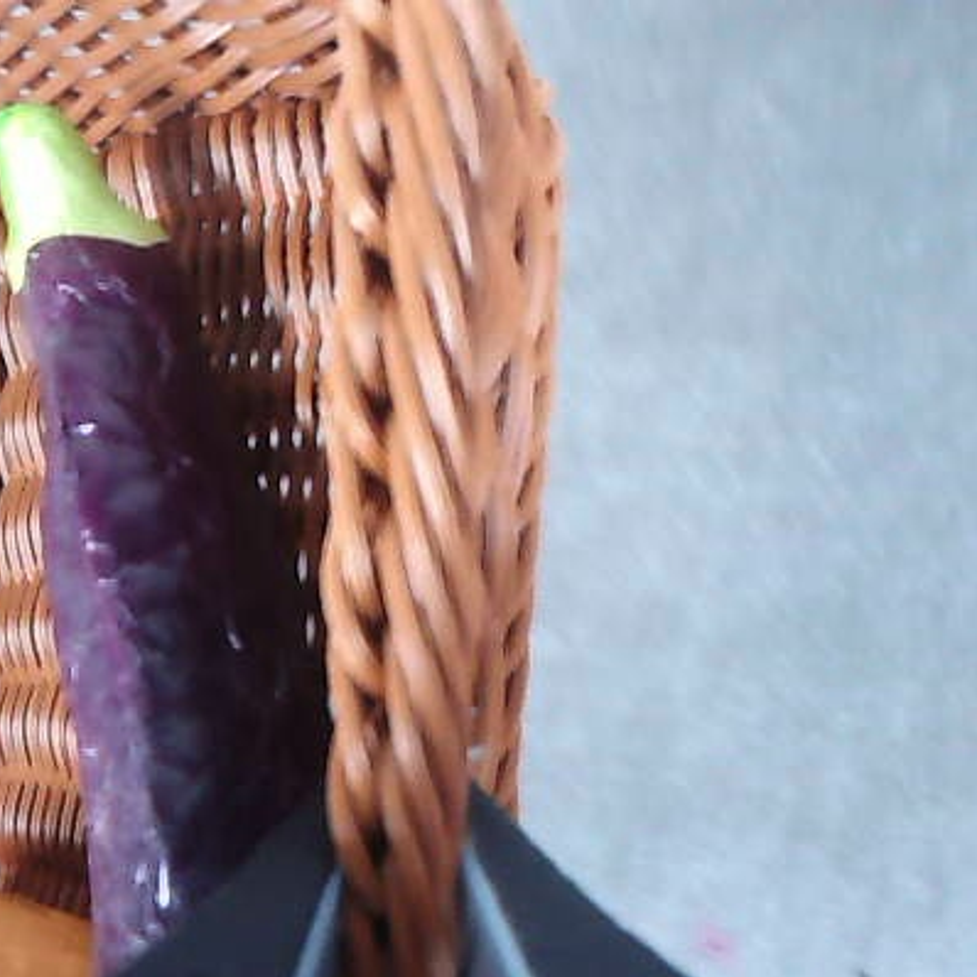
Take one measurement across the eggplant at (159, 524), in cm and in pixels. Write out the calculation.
True size: about 3.4 cm
Opposite edges: (45, 541), (264, 510)
Size in pixels = sqrt((264 - 45)^2 + (541 - 510)^2) = 221 px
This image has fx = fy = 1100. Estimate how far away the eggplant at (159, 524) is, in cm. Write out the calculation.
Depth = focal length * true size / size in pixels = 1100 * 3.4 / 221 = 16.9 cm
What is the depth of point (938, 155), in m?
0.31
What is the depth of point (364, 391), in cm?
10.9
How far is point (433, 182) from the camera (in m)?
0.11
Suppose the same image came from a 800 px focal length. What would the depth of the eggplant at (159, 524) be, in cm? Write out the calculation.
Depth = focal length * true size / size in pixels = 800 * 3.4 / 221 = 12.3 cm
